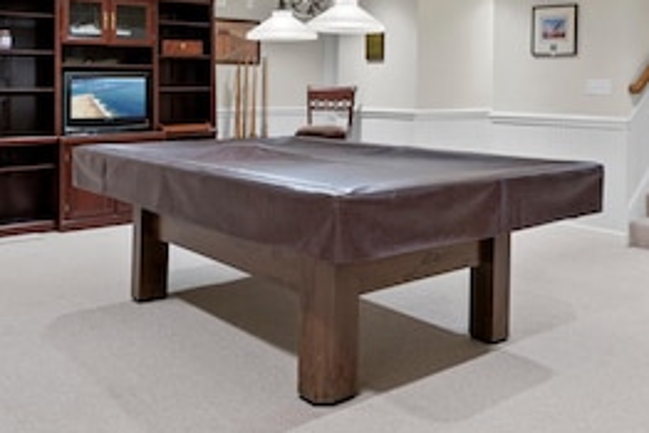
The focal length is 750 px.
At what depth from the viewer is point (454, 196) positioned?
8.38 feet

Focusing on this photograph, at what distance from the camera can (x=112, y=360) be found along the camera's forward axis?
3.33m

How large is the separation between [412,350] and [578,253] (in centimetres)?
215

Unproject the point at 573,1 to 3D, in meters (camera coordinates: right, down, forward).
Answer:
(1.90, -1.65, 5.37)

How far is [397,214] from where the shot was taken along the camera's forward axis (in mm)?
2408

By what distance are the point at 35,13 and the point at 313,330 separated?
4764 millimetres

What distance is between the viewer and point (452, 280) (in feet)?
14.3

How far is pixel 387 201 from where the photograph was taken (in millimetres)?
2370

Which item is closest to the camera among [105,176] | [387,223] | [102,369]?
[387,223]

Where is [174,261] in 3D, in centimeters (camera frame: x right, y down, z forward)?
(-90, 26, 506)

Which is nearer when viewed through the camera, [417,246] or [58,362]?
[417,246]

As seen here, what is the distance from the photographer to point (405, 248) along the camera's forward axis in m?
2.46

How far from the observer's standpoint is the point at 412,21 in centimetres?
726

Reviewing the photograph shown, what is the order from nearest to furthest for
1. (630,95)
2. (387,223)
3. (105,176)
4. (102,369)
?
(387,223) → (102,369) → (105,176) → (630,95)

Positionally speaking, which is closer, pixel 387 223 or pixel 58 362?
pixel 387 223

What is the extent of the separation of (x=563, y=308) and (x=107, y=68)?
4562 millimetres

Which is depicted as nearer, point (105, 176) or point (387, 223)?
point (387, 223)

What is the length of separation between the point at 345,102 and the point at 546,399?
213 inches

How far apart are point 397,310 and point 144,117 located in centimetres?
382

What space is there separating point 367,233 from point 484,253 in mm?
1058

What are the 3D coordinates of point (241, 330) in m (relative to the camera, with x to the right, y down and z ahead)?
(-0.35, 0.51, 3.63)

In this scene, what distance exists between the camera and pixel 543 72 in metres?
5.67

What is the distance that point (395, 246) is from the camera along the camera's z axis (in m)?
2.43
